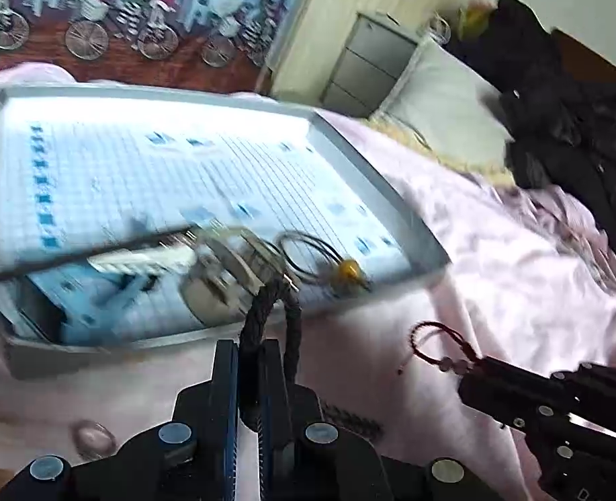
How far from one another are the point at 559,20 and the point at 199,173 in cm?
152.6

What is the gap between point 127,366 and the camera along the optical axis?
19.1cm

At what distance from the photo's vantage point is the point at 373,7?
3.943 ft

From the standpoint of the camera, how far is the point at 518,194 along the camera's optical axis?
75.4cm

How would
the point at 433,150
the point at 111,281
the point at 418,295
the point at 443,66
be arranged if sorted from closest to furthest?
1. the point at 111,281
2. the point at 418,295
3. the point at 433,150
4. the point at 443,66

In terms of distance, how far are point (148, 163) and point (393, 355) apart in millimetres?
241

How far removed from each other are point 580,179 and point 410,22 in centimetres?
91.0

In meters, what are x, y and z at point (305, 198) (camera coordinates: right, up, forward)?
(-0.002, 0.048, 0.380)

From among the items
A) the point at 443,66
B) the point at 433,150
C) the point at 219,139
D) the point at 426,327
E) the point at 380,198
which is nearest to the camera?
the point at 426,327

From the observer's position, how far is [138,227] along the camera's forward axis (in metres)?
0.258

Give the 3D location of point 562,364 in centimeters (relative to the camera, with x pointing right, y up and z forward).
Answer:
(27.9, -11.9, 37.1)

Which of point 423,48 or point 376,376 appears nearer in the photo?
point 376,376

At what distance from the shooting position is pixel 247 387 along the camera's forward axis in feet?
0.387

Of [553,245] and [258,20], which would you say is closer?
[553,245]

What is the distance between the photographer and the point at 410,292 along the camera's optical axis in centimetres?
35.5

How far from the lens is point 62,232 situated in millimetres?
223

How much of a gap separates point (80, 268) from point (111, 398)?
66mm

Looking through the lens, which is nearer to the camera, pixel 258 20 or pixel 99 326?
pixel 99 326

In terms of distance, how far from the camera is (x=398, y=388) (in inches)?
10.56

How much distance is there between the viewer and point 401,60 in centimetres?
112.7

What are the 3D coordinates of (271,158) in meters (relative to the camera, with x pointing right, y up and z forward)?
(-0.036, 0.092, 0.405)

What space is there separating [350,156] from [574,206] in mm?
548

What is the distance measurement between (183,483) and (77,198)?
240mm
